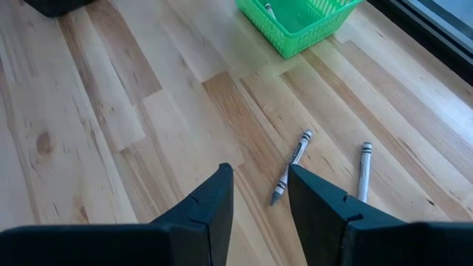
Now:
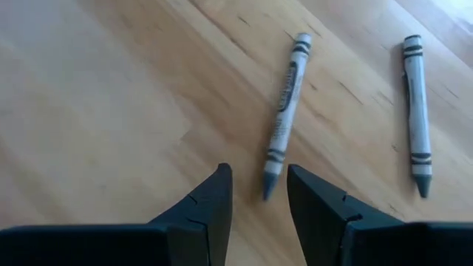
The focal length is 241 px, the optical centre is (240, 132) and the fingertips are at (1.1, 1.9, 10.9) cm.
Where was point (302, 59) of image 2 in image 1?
[304, 142]
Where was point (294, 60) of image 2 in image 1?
[300, 142]
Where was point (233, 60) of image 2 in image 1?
[271, 135]
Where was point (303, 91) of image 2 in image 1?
[303, 158]
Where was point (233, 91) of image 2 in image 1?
[268, 150]
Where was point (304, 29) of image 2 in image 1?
[310, 128]
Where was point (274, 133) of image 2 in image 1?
[283, 173]
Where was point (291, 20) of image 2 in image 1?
[304, 122]
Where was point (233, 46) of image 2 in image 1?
[273, 129]
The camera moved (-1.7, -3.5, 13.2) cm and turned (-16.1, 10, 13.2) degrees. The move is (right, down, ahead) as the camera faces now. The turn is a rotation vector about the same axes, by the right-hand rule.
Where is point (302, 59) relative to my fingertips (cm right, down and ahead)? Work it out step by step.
Same point in image 1: (304, 142)
Lens distortion: small
Without the rotation = (304, 142) rotated by (16.1, -10, -13.2) degrees = (255, 64)
Disparity in x = 255 − 302 = -47 px
Pixels from centre = 255 − 240 = 15 px
Depth = (focal length × move right − pixels from centre × move ahead) / disparity = (241 × (-1.7) − 15 × 13.2) / (-47) = (-409.7 − 198) / (-47) = -607.7 / (-47) = 12.9 cm
Right of the camera = (x − centre x) × depth / focal length = (302 − 240) × 12.9 / 241 = 3.3 cm
Down from the camera = (y − centre y) × depth / focal length = (59 − 132) × 12.9 / 241 = -3.9 cm
From the fingertips = (right, down, depth) − fingertips = (3.3, -3.9, 12.9) − (1.1, 1.9, 10.9) = (2.2, -5.8, 2.0) cm
Between the fingers? no
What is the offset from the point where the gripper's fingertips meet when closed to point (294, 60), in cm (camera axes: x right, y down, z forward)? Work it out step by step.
Same point in image 1: (300, 142)
Lens distortion: small
Without the rotation = (300, 142) rotated by (16.1, -10, -13.2) degrees = (251, 65)
Disparity in x = 251 − 294 = -43 px
Pixels from centre = 251 − 240 = 11 px
Depth = (focal length × move right − pixels from centre × move ahead) / disparity = (241 × (-1.7) − 11 × 13.2) / (-43) = (-409.7 − 145.2) / (-43) = -554.9 / (-43) = 12.9 cm
Right of the camera = (x − centre x) × depth / focal length = (294 − 240) × 12.9 / 241 = 2.9 cm
Down from the camera = (y − centre y) × depth / focal length = (60 − 132) × 12.9 / 241 = -3.9 cm
From the fingertips = (right, down, depth) − fingertips = (2.9, -3.9, 12.9) − (1.1, 1.9, 10.9) = (1.8, -5.8, 2.0) cm
Between the fingers? no
